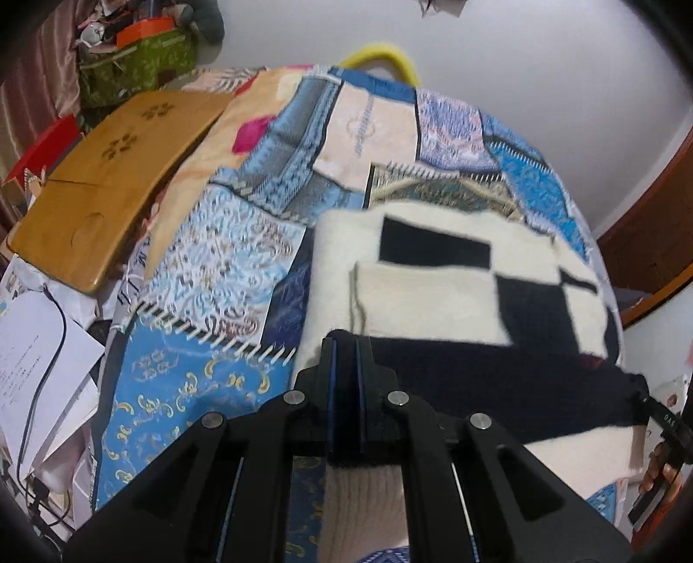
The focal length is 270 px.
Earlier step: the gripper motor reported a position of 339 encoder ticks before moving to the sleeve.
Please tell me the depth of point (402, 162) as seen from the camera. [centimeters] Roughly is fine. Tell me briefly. The camera is 42 centimetres from point (402, 162).
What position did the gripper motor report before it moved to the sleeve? It reported a position of 339 encoder ticks.
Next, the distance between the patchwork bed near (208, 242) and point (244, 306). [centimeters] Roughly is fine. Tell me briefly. Somewhere around 7 centimetres.
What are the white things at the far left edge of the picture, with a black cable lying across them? They are sheets of paper.
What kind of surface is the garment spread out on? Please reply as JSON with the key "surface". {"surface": "a bed with a patchwork cover"}
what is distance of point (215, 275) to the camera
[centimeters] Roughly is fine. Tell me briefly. It's roughly 20 centimetres from the lens.
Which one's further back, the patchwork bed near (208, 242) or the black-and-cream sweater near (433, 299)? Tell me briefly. The patchwork bed is the farther one.
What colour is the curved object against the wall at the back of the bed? It is yellow.
